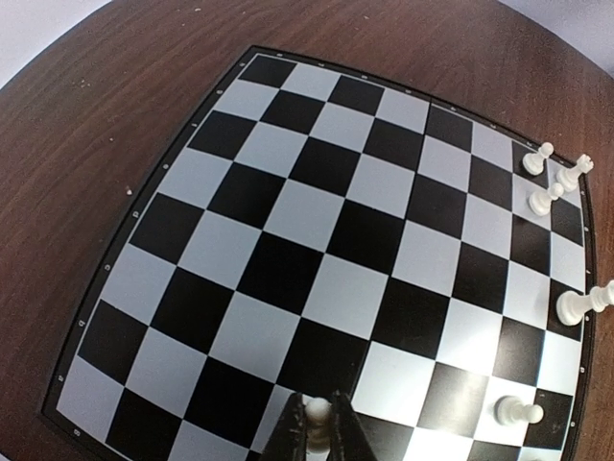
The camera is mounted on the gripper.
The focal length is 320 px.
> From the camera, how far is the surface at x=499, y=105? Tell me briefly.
Looking through the camera, the surface at x=499, y=105 is about 0.229 metres away.
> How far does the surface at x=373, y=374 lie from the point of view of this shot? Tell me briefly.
The distance between the lens and the surface at x=373, y=374 is 0.130 metres.
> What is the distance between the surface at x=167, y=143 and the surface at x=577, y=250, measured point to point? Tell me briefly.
Straight-line distance, the surface at x=167, y=143 to the surface at x=577, y=250: 0.263 metres.
